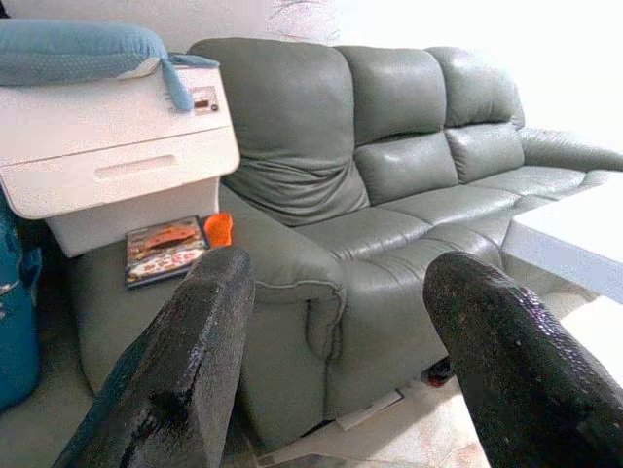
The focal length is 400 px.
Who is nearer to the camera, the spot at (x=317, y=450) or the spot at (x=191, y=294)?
spot at (x=191, y=294)
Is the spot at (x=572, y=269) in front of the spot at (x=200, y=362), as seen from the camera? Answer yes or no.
no
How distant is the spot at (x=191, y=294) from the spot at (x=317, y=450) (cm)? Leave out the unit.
104.2
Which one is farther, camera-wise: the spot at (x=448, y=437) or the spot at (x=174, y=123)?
spot at (x=448, y=437)
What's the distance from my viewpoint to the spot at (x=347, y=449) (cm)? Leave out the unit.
97.7
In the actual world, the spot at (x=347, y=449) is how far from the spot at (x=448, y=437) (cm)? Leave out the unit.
27.0
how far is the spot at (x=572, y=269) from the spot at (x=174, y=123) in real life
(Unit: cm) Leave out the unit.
64.3
